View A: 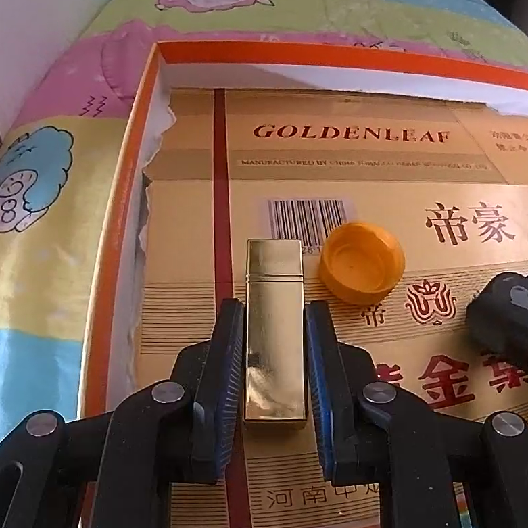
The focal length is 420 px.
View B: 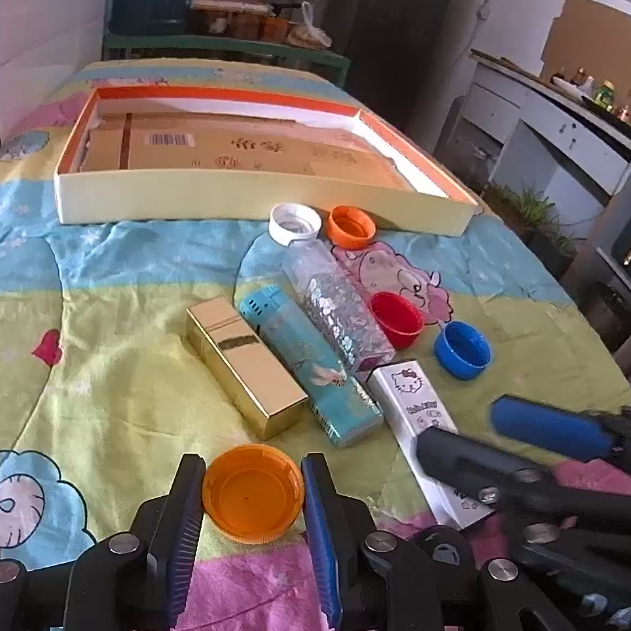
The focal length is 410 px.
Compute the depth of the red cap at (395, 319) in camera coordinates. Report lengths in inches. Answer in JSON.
{"value_in": 8.0}
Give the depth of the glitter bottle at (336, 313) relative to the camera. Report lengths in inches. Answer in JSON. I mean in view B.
{"value_in": 7.0}
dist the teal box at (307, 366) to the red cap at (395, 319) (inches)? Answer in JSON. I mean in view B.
{"value_in": 2.8}
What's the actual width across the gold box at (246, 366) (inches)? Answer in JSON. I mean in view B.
{"value_in": 0.9}
